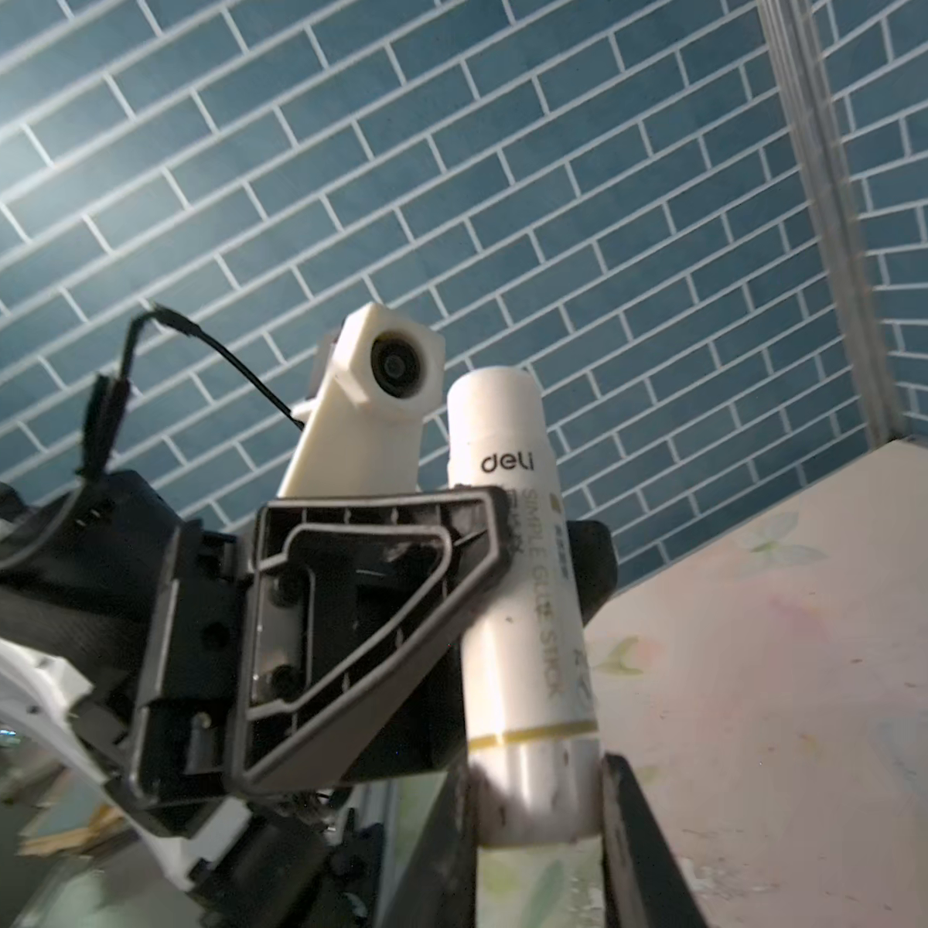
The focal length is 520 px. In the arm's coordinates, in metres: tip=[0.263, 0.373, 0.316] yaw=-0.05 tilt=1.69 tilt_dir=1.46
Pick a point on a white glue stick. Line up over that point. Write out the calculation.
White glue stick: at (528, 687)
Spot straight below the gripper: (527, 785)
Gap right in the picture ≈ 0.007 m
Gap up in the picture ≈ 0.005 m
Picture right, in the arm's axes = (cos(yaw), sin(yaw)) = (cos(-0.05), sin(-0.05)) = (0.999, -0.050)
Picture up, in the arm's axes = (-sin(yaw), cos(yaw)) = (0.050, 0.999)
Move = gap right * picture right + gap up * picture up = 0.007 * (0.999, -0.050) + 0.005 * (0.050, 0.999) = (0.007, 0.005) m
Goal = tip + move = (0.263, 0.373) + (0.007, 0.005) = (0.270, 0.378) m
Distance to move = sqrt(0.007^2 + 0.005^2) = 0.009 m
Lined up already (within 0.02 m)? 0.009 < 0.02, so yes
